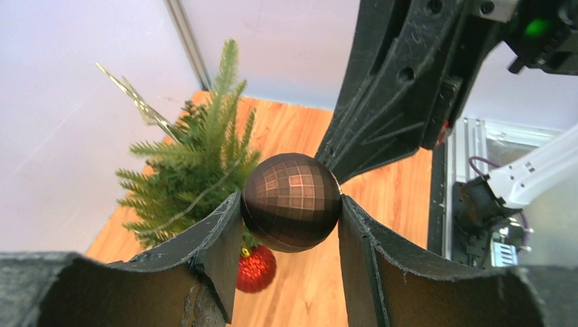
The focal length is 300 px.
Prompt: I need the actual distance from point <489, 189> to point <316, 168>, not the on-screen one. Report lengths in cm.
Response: 49.0

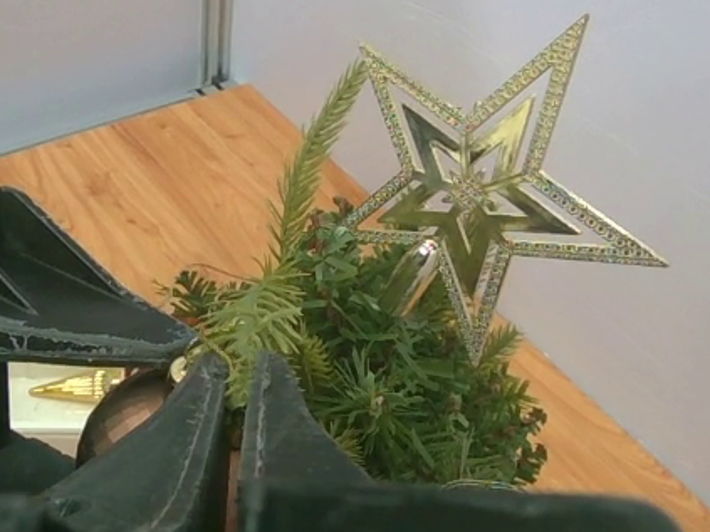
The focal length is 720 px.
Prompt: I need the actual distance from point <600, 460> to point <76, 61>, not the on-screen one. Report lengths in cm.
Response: 75.4

